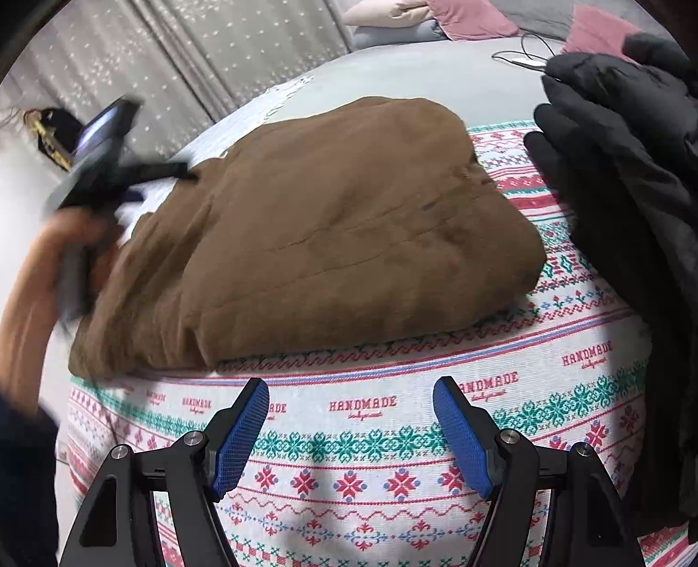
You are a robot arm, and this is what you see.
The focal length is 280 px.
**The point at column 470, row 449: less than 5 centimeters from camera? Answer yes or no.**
no

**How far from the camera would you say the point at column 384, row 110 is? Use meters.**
Roughly 0.222 meters.

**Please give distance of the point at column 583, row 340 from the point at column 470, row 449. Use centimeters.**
Best guess: 11.0 centimeters.

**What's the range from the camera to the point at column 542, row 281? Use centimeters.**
14.6 centimeters from the camera.

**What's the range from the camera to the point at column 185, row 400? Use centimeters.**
Roughly 18.5 centimeters from the viewpoint.

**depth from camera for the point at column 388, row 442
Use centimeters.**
12.6 centimeters from the camera.

